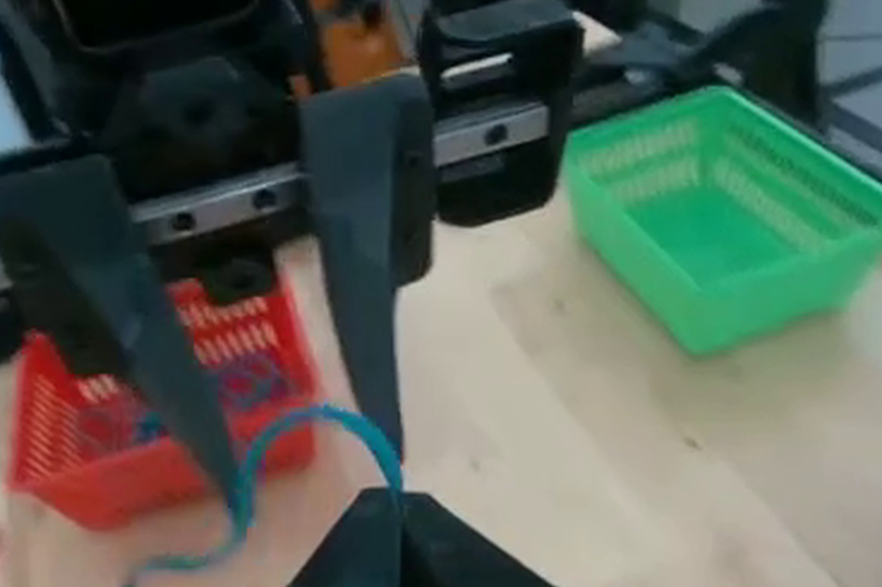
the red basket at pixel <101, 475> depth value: 357 mm
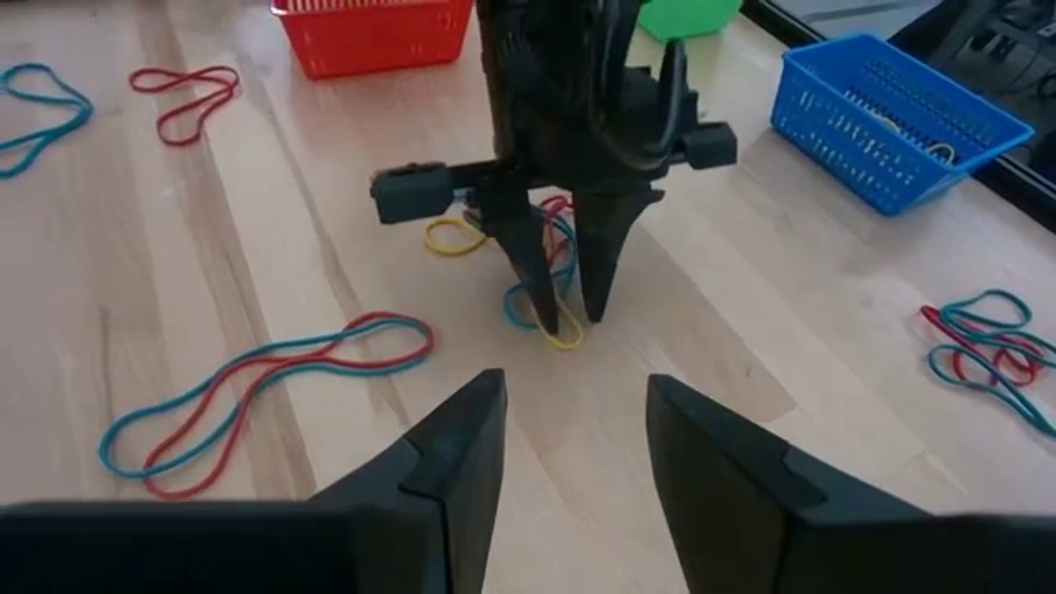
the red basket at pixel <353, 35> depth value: 391 mm
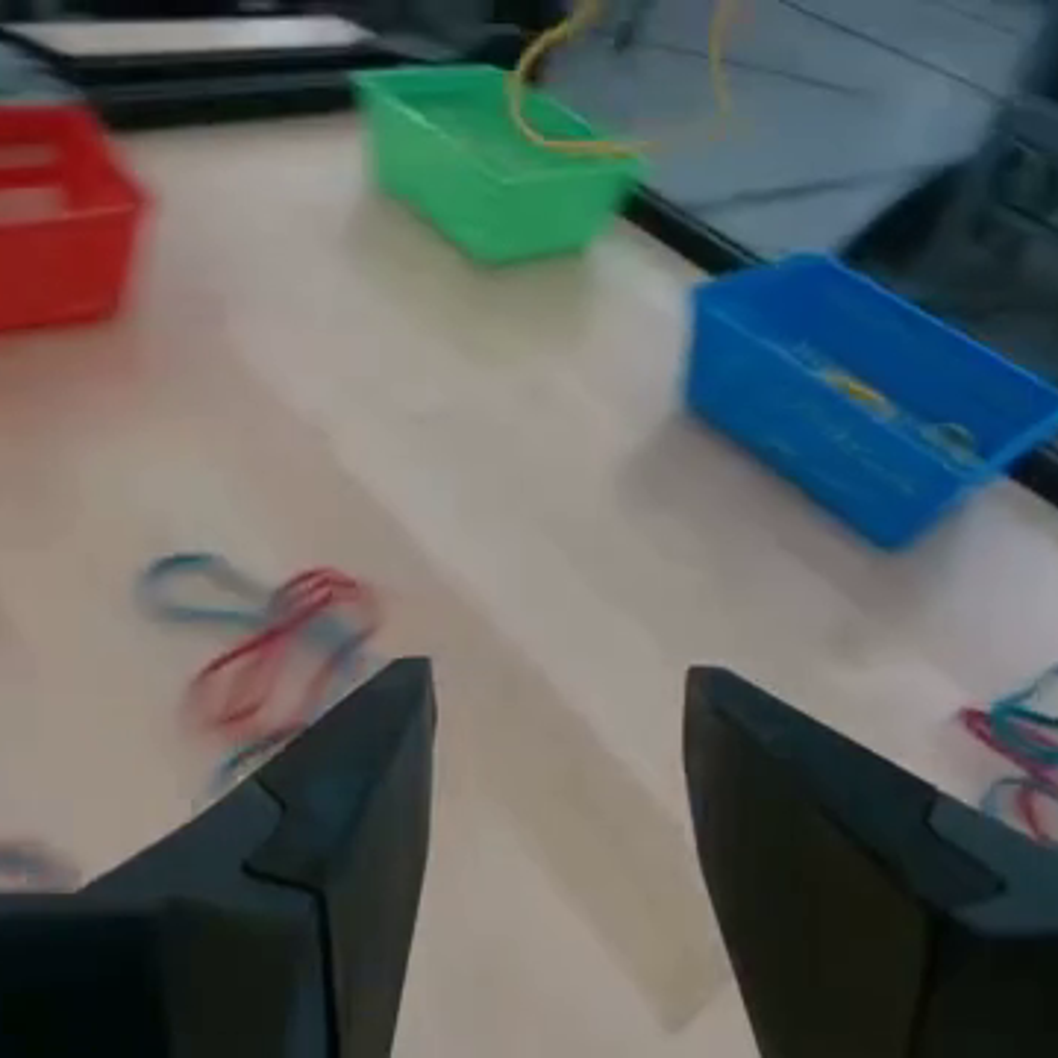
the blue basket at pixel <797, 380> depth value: 405 mm
